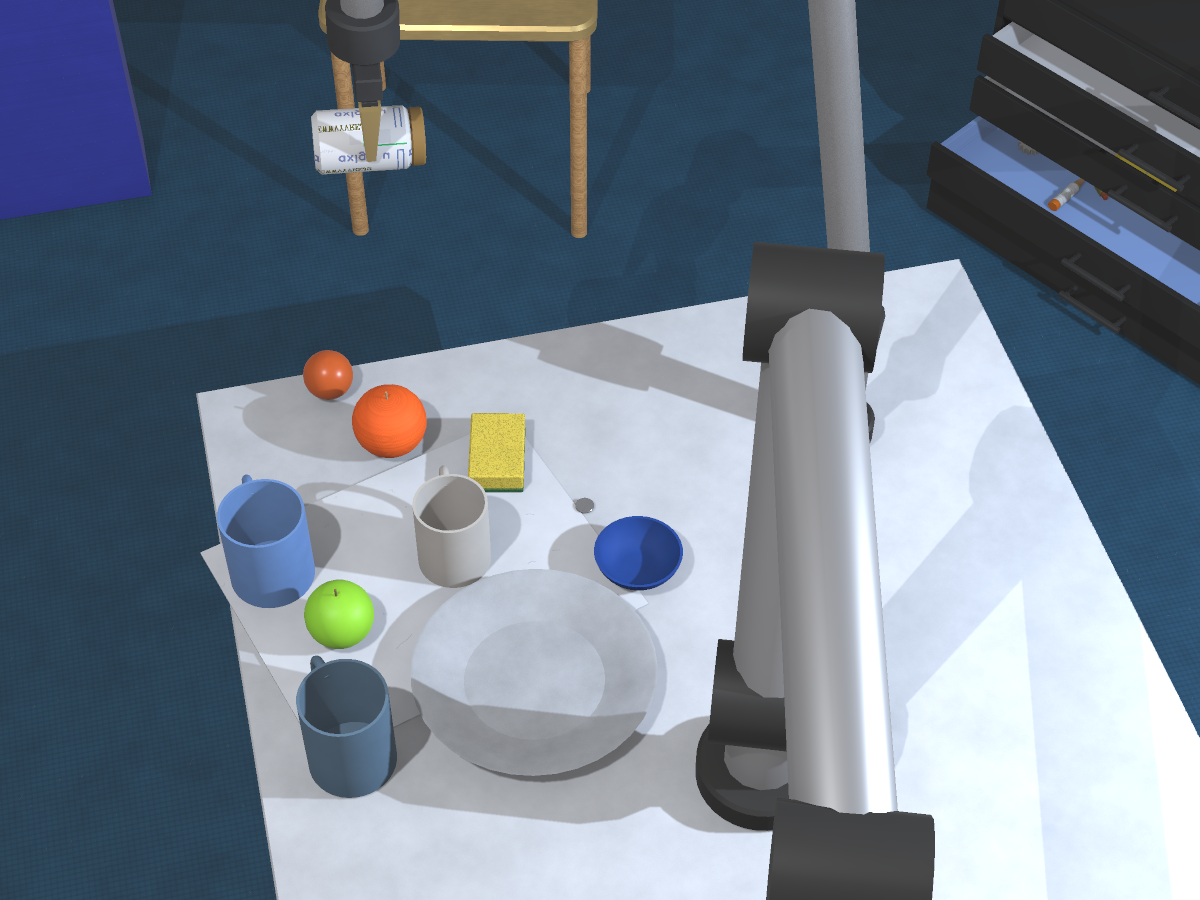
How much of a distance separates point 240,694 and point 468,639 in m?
0.93

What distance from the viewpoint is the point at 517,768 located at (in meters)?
2.03

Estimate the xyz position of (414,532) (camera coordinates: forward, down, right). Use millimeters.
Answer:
(2240, 90, -202)

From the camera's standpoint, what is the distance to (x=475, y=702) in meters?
2.10

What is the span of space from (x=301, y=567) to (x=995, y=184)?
168.4 cm

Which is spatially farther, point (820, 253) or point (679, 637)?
point (679, 637)

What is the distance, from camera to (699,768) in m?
2.02

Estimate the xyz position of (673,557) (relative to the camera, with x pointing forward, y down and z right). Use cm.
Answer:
(220.0, 11.5, 7.8)

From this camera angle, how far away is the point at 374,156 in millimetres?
2152

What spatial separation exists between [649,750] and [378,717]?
0.941 ft

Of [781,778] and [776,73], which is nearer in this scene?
[781,778]

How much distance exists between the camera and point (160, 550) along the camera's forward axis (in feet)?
10.30

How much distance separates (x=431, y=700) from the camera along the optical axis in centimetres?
208.1

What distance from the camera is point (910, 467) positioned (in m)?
2.30

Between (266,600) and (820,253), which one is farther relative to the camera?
(266,600)

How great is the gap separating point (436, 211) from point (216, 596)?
87.9 centimetres

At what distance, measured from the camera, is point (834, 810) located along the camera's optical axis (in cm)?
140.6
